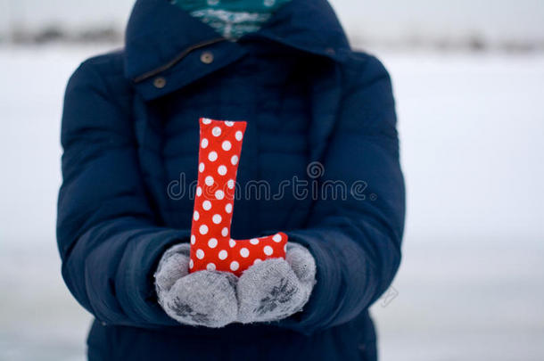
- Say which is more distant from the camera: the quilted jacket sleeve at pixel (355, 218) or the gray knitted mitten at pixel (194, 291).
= quilted jacket sleeve
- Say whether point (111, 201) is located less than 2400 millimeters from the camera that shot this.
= Yes.
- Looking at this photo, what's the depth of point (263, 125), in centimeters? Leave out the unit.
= 141
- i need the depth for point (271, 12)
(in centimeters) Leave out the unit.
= 142
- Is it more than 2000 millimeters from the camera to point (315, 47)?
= No.
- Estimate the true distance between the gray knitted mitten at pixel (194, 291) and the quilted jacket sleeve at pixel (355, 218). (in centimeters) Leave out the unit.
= 39
